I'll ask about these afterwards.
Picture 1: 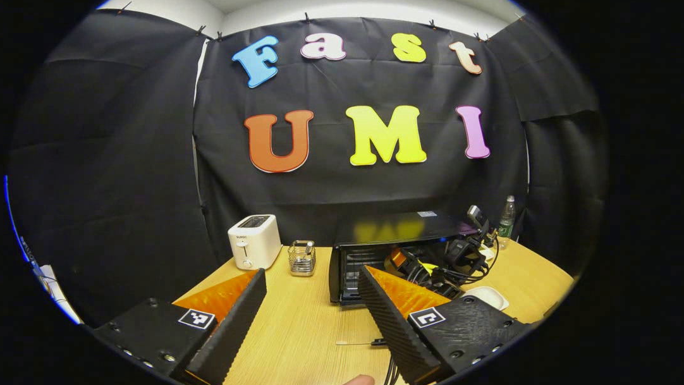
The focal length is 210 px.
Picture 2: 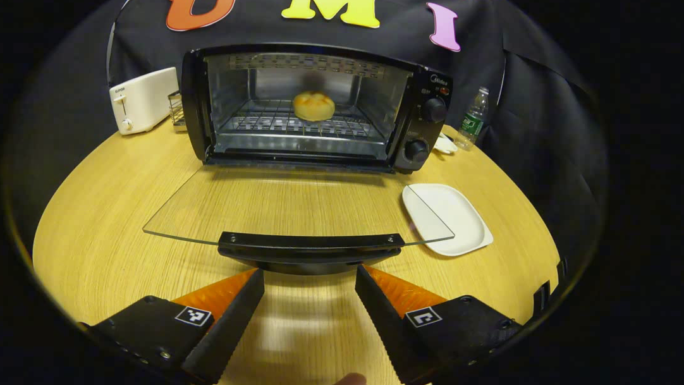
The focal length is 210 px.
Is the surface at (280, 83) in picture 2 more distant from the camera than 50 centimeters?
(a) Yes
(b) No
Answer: (b) No
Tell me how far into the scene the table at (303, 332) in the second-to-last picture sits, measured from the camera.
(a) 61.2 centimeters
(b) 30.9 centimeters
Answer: (b) 30.9 centimeters
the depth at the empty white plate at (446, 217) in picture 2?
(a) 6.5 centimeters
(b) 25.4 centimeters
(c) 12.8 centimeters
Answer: (b) 25.4 centimeters
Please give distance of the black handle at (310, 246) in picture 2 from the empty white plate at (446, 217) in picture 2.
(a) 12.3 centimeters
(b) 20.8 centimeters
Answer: (b) 20.8 centimeters
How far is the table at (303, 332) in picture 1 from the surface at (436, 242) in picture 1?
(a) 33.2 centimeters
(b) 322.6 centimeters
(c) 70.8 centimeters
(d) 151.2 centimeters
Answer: (a) 33.2 centimeters
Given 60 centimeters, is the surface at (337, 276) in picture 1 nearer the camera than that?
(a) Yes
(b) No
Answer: (a) Yes
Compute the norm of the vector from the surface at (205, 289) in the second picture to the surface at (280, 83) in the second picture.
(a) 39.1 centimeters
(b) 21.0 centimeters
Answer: (a) 39.1 centimeters
